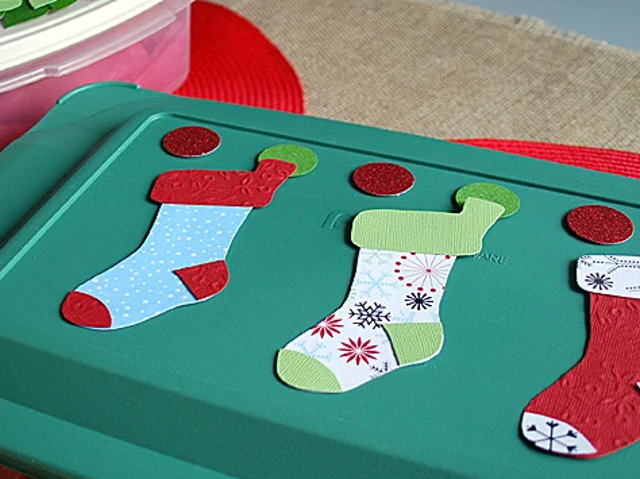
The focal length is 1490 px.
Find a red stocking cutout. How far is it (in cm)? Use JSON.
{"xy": [615, 378], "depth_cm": 58.6}
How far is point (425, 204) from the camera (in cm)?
67.2
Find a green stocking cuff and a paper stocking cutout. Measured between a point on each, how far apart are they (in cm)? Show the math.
Green stocking cuff: at (427, 228), depth: about 65.4 cm
Paper stocking cutout: at (389, 297), depth: about 62.3 cm
Offset in the image plane: about 3.6 cm
Depth offset = 65.4 - 62.3 = 3.1 cm
Distance = sqrt(offset in the image plane^2 + depth offset^2) = sqrt(3.6^2 + 3.1^2) = 4.8 cm
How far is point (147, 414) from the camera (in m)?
0.588
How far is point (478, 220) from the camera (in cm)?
65.5
